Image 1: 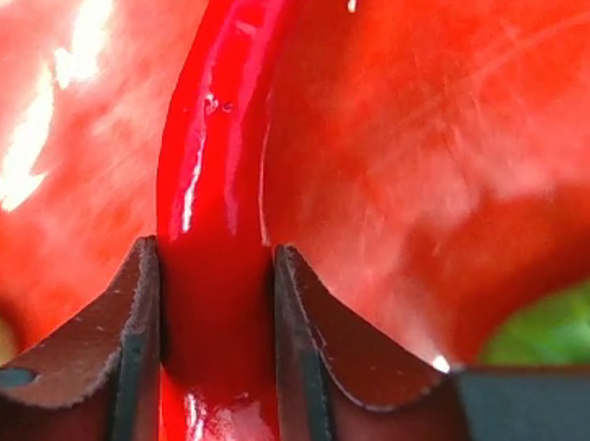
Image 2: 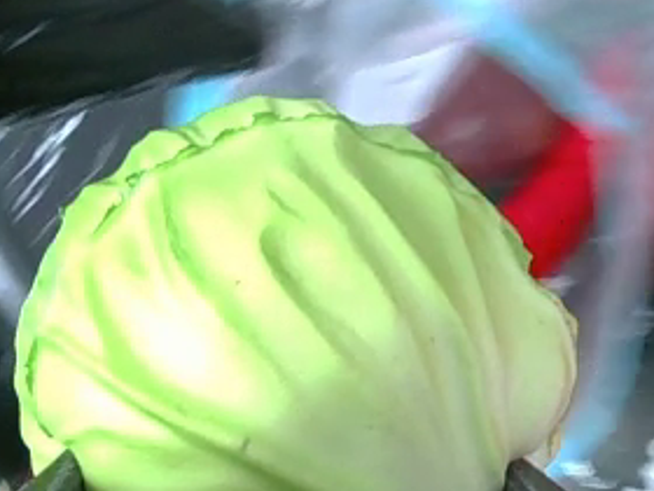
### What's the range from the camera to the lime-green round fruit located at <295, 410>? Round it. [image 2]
11 cm

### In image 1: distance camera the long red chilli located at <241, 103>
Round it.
13 cm

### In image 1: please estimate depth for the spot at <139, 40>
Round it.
15 cm

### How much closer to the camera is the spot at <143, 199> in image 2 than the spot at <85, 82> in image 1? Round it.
3 cm

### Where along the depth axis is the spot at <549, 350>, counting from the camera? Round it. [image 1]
15 cm

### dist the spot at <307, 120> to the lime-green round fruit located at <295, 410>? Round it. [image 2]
4 cm

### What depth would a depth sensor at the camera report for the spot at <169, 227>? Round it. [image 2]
13 cm

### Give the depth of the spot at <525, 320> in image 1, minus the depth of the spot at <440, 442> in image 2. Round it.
4 cm

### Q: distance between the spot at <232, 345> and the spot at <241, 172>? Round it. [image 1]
3 cm

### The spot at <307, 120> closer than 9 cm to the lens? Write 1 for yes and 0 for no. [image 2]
0

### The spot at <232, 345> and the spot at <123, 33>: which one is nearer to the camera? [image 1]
The spot at <232, 345>

